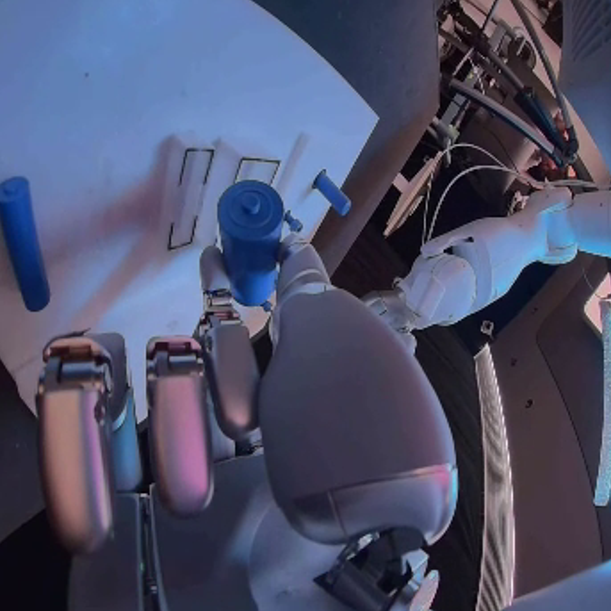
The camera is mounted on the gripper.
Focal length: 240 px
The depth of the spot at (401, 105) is 32.2 cm.
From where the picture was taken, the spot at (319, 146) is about 21.5 cm away.
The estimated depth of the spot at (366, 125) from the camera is 26.9 cm.
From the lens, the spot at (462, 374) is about 233.4 cm away.
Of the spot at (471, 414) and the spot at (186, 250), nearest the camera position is the spot at (186, 250).
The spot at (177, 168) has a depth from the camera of 11.0 cm.
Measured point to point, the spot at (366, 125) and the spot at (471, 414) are 259.1 cm apart.
